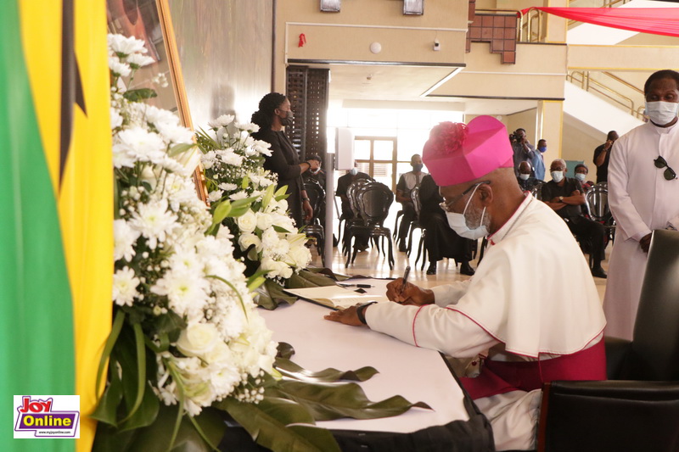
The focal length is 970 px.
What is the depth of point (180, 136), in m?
1.973
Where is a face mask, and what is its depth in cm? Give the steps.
Position in the image: (462, 223)
Edges: (446, 211), (483, 237)
Apparent size = sqrt((483 - 446)^2 + (237 - 211)^2) = 45 px
Physical size ≈ 13.5 cm
Distance from the camera = focal length * physical size / apparent size = 970 * 13.5 / 45 = 291.0 cm
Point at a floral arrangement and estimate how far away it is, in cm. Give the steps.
Position in the image: (176, 262)
Edges: (112, 35), (210, 404)
Apparent size = sqrt((210 - 112)^2 + (404 - 35)^2) = 382 px
Physical size ≈ 75.9 cm
Distance from the camera = focal length * physical size / apparent size = 970 * 75.9 / 382 = 192.7 cm
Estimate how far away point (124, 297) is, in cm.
188.0
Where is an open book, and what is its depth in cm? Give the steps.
Position in the image: (334, 296)
Edges: (285, 291), (388, 300)
Apparent size = sqrt((388 - 285)^2 + (300 - 291)^2) = 103 px
Physical size ≈ 32.3 cm
Distance from the camera = focal length * physical size / apparent size = 970 * 32.3 / 103 = 304.2 cm
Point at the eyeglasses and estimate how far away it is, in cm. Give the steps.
Position in the image: (459, 197)
Edges: (441, 208), (490, 181)
Apparent size = sqrt((490 - 441)^2 + (208 - 181)^2) = 56 px
Physical size ≈ 16.5 cm
Distance from the camera = focal length * physical size / apparent size = 970 * 16.5 / 56 = 285.8 cm
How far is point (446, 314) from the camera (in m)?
2.534
